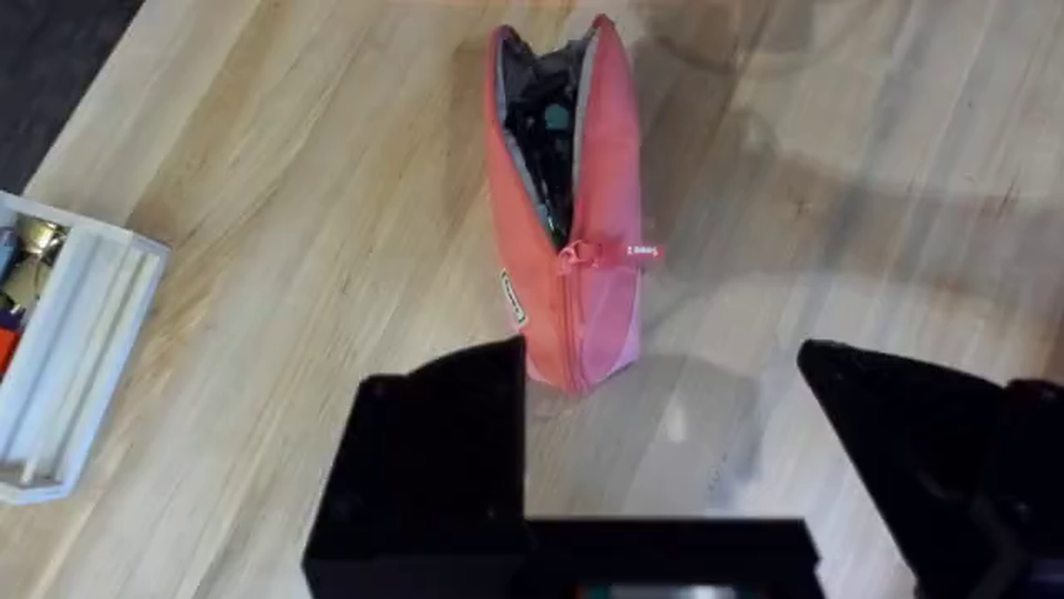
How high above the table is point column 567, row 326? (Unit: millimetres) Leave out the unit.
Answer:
87
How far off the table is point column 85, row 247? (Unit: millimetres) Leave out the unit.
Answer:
35
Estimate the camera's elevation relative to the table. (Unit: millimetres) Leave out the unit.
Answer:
415
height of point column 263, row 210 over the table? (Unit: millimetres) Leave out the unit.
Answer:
0
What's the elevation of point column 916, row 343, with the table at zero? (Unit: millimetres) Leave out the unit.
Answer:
0
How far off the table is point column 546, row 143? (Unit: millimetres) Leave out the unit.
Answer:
34
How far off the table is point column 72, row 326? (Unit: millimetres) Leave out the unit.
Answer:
19
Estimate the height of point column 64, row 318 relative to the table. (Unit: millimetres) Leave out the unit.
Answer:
25
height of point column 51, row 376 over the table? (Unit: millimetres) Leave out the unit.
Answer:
17
